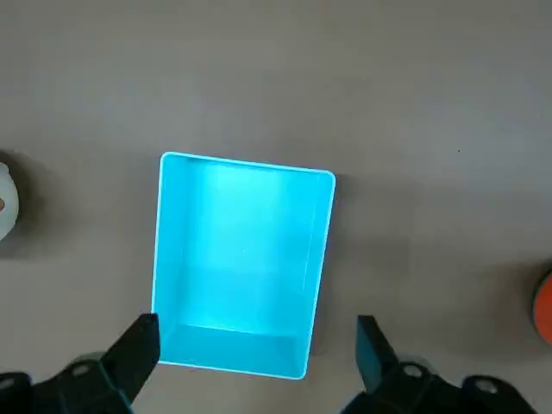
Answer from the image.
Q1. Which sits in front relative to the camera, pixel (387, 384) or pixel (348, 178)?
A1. pixel (387, 384)

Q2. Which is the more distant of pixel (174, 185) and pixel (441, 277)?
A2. pixel (441, 277)

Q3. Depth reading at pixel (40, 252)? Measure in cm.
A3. 58.3

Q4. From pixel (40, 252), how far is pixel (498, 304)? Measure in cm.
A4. 81.5

